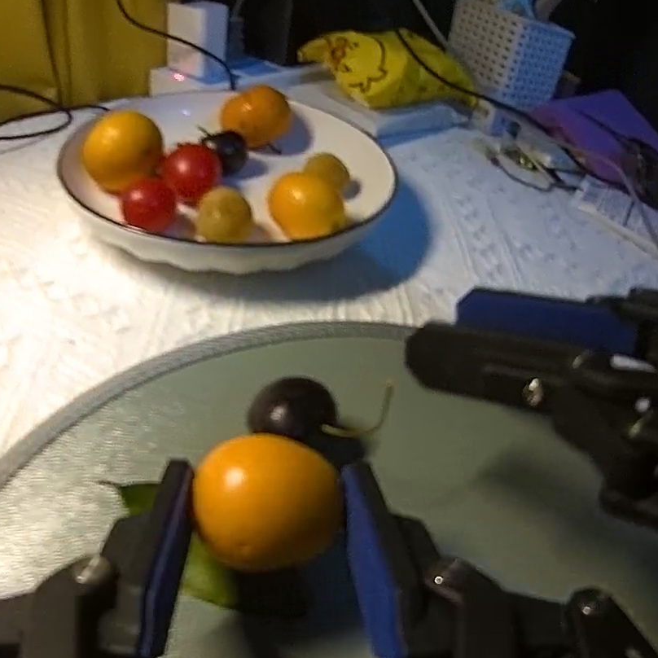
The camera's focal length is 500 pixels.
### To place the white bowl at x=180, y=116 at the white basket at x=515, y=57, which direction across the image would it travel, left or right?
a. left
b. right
b

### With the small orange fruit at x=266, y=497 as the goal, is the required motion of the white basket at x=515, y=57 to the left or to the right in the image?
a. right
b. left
b

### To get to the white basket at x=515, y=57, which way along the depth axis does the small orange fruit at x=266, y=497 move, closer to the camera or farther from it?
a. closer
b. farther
b

